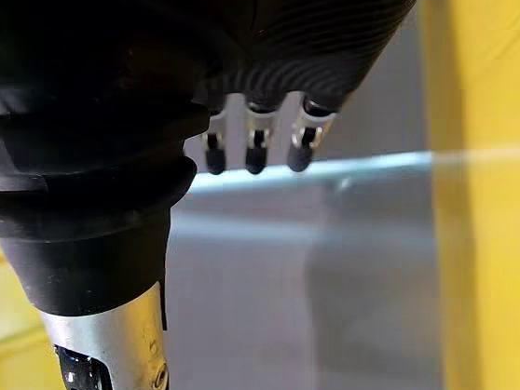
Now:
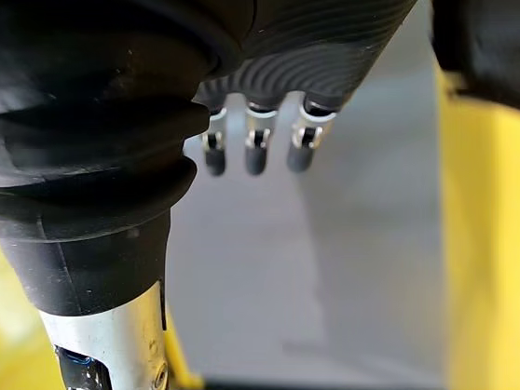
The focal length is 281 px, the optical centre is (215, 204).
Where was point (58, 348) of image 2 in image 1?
on the gripper
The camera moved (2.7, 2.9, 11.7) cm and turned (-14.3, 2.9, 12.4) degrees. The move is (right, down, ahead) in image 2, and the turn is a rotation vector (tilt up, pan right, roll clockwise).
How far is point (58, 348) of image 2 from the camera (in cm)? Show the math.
In image 1: it moves with the camera, so can't triangulate
Depth: about 8.8 cm
